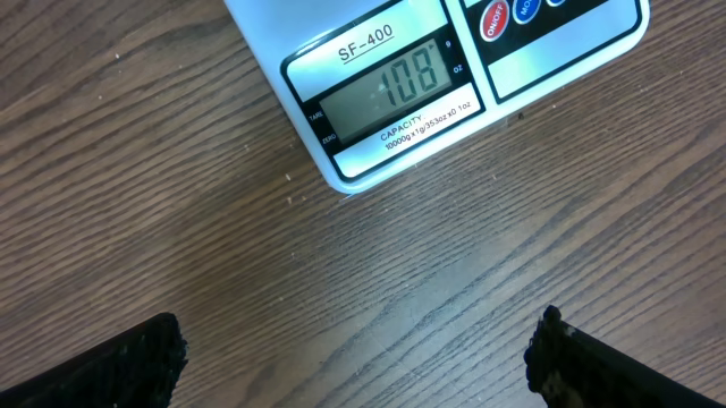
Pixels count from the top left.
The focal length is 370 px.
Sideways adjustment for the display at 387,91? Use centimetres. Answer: 1.0 cm to the right or so.
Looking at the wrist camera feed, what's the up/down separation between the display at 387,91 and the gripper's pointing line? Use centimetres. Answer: Target offset 4.8 cm up.
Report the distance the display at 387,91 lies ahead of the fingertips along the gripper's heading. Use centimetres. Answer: Close to 8.2 cm.
